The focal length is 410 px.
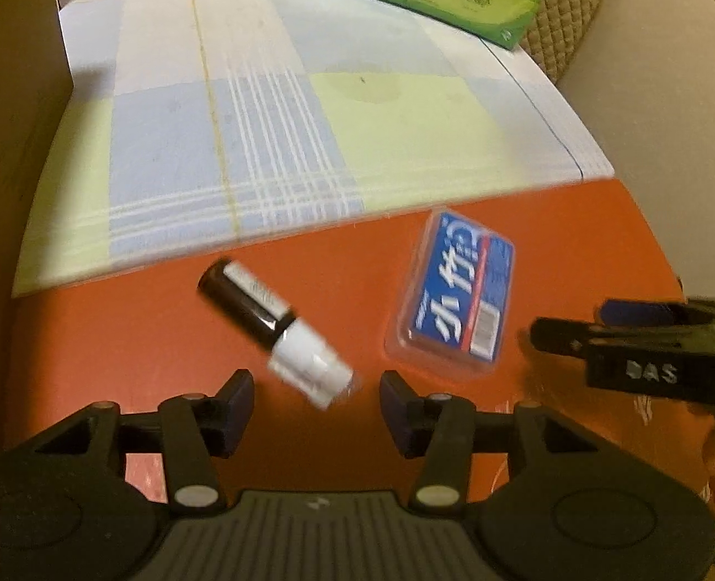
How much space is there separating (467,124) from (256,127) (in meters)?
0.168

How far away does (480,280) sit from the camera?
210mm

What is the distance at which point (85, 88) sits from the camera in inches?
8.90

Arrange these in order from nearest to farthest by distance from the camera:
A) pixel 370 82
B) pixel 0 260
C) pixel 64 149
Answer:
1. pixel 0 260
2. pixel 64 149
3. pixel 370 82

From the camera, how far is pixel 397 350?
205 millimetres

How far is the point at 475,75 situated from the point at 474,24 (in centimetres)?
8.6

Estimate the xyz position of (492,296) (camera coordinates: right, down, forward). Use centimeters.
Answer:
(7.1, 0.3, 20.8)

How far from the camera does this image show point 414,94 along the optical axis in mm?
304

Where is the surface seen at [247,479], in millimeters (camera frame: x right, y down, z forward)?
(-49, 87, 170)

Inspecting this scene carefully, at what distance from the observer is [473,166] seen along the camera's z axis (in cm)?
28.8

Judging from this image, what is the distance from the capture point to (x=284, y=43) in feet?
0.960

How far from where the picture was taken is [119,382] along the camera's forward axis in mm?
169

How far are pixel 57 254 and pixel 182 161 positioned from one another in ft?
0.308

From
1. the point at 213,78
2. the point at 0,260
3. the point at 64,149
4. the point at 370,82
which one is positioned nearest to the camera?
the point at 0,260

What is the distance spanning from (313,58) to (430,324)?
0.772 ft

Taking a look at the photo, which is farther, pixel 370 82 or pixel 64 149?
pixel 370 82

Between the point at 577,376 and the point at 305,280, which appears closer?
the point at 305,280

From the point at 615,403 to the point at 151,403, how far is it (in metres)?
0.288

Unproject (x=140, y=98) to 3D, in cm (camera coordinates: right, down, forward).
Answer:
(-14.8, -13.4, 23.4)

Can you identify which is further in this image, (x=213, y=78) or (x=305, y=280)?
(x=213, y=78)

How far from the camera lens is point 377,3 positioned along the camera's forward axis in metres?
0.359

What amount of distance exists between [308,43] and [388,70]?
0.071 metres

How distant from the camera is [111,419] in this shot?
0.256ft
